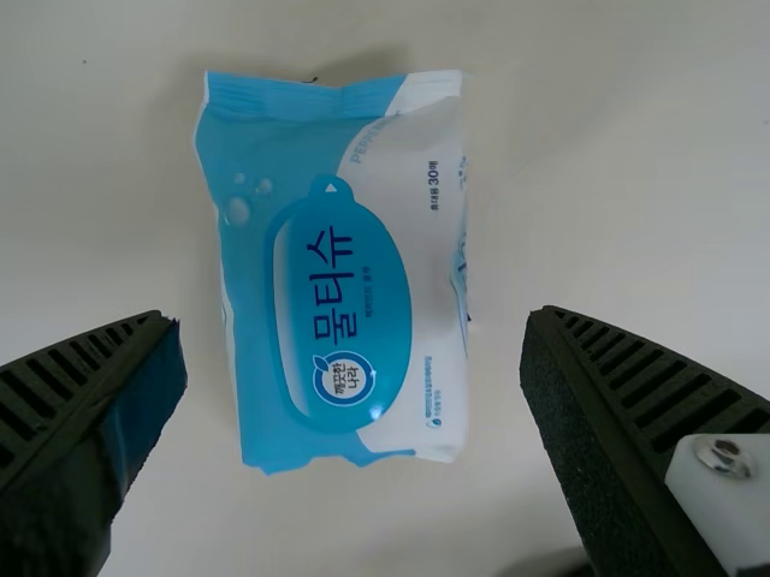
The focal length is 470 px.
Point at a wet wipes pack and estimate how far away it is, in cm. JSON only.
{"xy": [338, 183], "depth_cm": 12.7}
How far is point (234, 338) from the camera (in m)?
0.146
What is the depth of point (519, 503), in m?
0.220
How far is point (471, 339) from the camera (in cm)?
19.9
